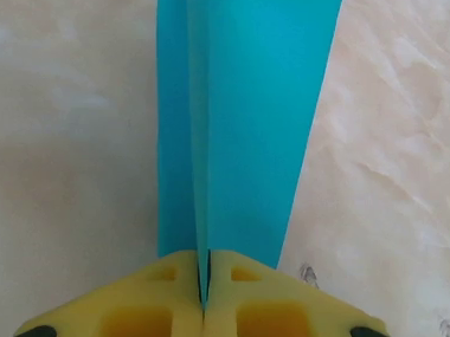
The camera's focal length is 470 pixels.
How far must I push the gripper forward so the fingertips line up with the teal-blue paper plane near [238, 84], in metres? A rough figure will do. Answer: 0.06 m.
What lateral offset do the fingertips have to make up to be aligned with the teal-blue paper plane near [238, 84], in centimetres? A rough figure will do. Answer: Right by 1 cm.
